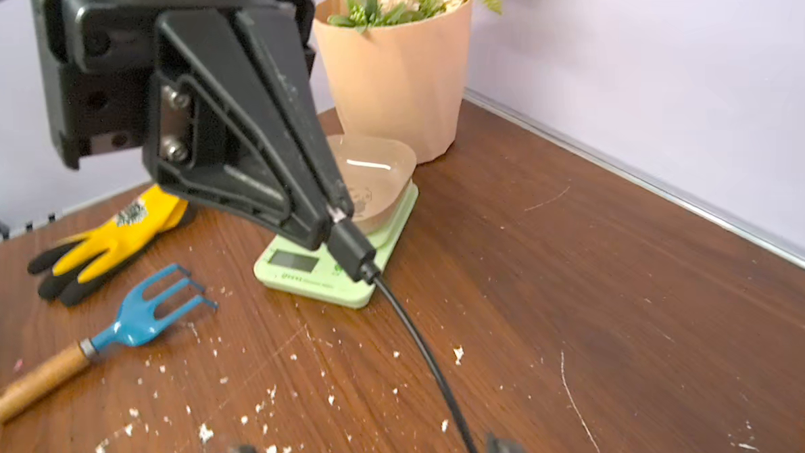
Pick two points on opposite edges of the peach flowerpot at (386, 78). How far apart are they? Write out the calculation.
Real size ≈ 17.0 cm
Opposite edges: (328, 75), (465, 82)
Apparent size = √((465 − 328)² + (82 − 75)²) = 137 px
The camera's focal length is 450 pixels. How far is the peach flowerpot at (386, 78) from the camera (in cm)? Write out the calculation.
Depth = focal length × real size ÷ apparent size = 450 × 17.0 ÷ 137 = 55.8 cm
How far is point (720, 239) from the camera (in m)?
0.450
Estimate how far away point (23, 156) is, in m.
0.657
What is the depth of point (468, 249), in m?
0.485
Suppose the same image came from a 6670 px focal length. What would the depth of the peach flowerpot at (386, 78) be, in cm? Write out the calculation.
Depth = focal length × real size ÷ apparent size = 6670 × 17.0 ÷ 137 = 827.7 cm
